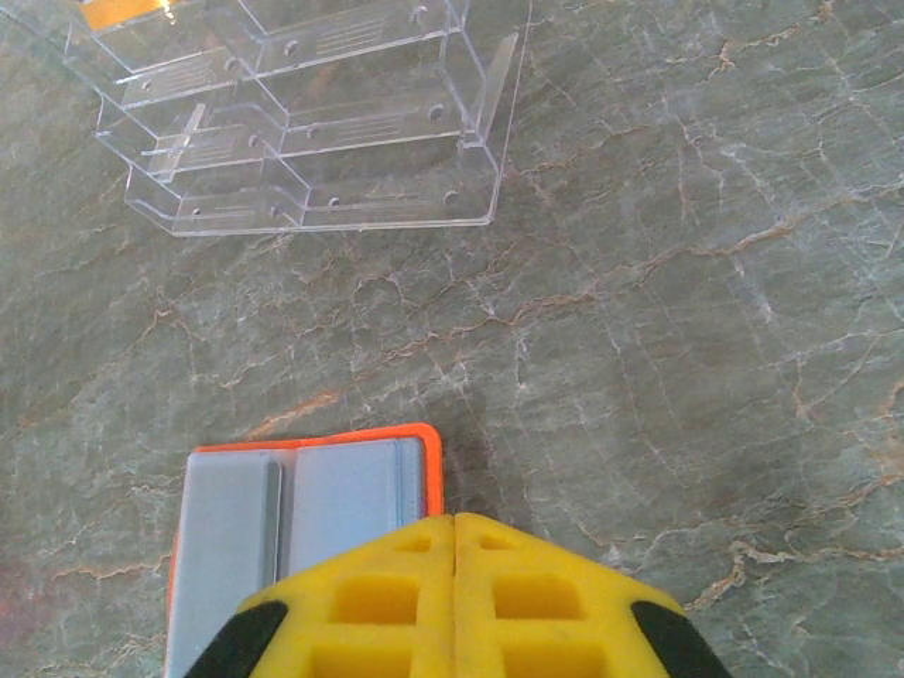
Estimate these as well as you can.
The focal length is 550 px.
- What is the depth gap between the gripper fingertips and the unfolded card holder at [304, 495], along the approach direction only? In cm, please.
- To be level with the unfolded card holder at [304, 495], the gripper must still advance 8.5 centimeters.
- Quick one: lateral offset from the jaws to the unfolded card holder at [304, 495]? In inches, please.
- Compared with the fingertips, the unfolded card holder at [304, 495] sits off to the side by 2.2 inches to the left.
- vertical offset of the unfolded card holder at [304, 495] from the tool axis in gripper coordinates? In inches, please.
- The TCP, moving up or down in gripper coordinates to center on the unfolded card holder at [304, 495], needs to go 2.6 inches down.
